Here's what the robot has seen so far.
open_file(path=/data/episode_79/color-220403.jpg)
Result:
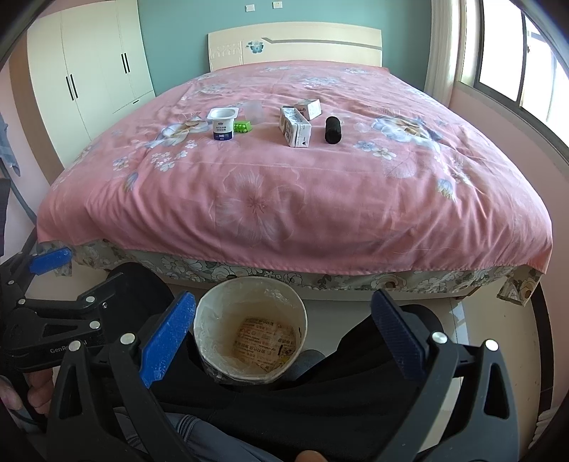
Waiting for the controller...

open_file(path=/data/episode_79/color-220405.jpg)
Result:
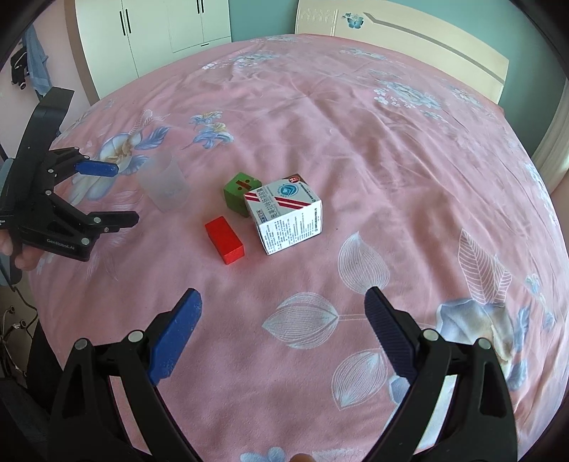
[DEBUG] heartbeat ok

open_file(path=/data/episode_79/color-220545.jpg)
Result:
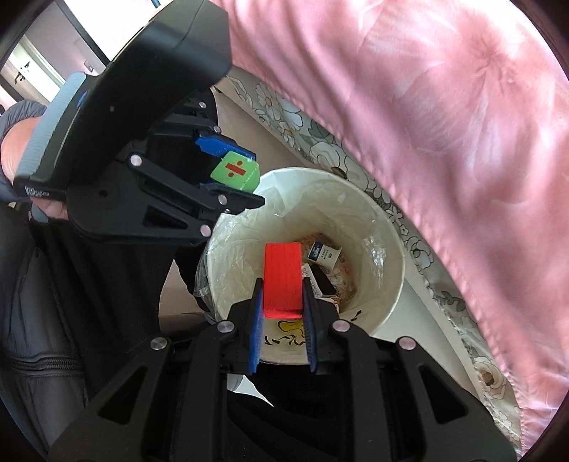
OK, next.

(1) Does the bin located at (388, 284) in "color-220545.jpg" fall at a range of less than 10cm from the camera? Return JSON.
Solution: {"estimate": false}
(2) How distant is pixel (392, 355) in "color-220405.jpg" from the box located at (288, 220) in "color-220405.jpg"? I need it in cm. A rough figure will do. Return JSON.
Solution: {"estimate_cm": 12}
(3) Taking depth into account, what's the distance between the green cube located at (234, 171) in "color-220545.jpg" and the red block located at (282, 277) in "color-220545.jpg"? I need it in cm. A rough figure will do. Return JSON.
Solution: {"estimate_cm": 9}
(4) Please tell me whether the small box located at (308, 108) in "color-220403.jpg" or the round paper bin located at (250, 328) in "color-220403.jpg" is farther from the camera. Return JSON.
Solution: {"estimate": "round paper bin"}
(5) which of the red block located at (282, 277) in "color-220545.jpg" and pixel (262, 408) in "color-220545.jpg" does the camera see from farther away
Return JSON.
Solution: {"estimate": "pixel (262, 408) in \"color-220545.jpg\""}
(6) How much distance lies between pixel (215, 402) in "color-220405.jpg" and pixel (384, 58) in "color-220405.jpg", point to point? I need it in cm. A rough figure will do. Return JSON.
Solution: {"estimate_cm": 147}
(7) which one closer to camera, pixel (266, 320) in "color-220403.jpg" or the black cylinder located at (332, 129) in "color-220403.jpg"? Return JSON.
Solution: {"estimate": "black cylinder located at (332, 129) in \"color-220403.jpg\""}
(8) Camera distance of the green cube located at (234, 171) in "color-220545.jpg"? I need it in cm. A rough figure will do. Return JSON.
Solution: {"estimate_cm": 16}
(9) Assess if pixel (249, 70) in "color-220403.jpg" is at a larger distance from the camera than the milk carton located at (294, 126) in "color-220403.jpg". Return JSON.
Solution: {"estimate": true}
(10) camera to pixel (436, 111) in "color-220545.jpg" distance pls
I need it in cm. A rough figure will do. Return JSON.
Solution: {"estimate_cm": 8}
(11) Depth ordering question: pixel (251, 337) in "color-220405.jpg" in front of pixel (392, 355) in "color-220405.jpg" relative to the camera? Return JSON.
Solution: {"estimate": false}
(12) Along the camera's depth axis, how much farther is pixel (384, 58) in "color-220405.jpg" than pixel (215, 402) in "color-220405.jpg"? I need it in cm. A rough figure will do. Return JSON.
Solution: {"estimate_cm": 71}
